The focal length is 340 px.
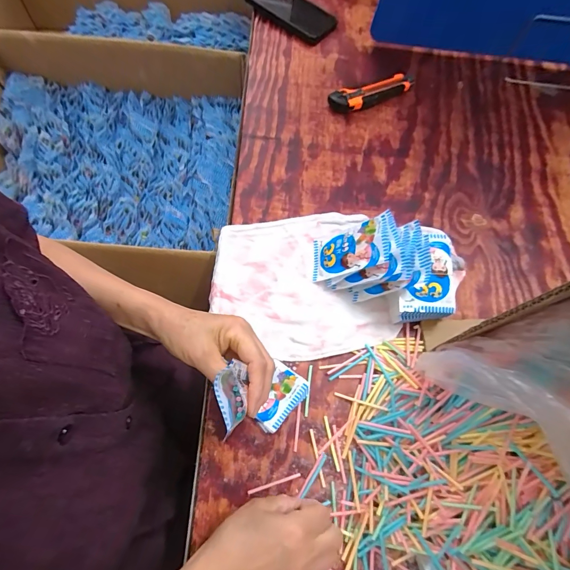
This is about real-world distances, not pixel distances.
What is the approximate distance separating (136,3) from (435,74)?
87.6 centimetres

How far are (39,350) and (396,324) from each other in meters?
0.385

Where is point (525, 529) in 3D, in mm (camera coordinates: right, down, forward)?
(228, 234, 309)

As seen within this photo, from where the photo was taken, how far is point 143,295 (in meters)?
0.342

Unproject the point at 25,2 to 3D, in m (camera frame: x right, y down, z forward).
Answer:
(-0.696, -0.744, 0.942)

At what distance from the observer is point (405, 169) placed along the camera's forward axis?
551 mm

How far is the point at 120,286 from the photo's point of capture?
1.142 feet

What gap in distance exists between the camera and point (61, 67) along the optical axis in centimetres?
69.9

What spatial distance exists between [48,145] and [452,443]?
85.3 cm

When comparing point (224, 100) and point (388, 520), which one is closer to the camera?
point (388, 520)

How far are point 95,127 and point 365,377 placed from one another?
0.710m

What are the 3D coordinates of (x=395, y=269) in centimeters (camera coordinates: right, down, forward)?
(12.7, -1.5, 39.9)

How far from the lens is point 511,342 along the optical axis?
34.0 centimetres

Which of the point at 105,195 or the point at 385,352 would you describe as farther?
the point at 105,195

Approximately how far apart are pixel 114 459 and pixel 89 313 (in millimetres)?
127

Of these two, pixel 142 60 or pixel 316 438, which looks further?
pixel 142 60

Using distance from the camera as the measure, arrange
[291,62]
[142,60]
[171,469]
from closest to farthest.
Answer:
[171,469]
[291,62]
[142,60]

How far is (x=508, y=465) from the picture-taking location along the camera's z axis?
33.9 cm

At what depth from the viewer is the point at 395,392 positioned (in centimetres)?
40.1

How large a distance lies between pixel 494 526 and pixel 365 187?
448mm

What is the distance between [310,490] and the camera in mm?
359

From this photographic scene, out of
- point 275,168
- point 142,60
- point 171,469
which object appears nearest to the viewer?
point 171,469

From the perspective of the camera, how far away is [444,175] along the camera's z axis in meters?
0.552
